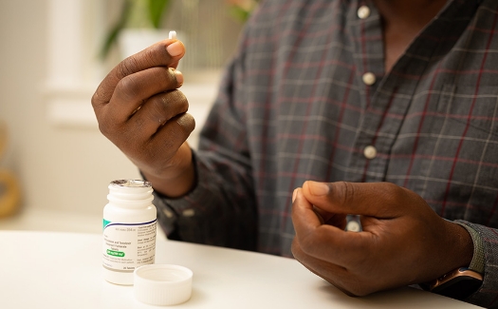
How wide does the hand have to open to take the white pill bottle in inches? Answer in JSON. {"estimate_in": 1.5}
how long is the thing, the white pill bottle
I need it in inches. Answer in JSON. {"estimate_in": 3.0}
Check whether the width of the white bottle cap is under 0.92 inches. Answer in JSON. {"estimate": false}
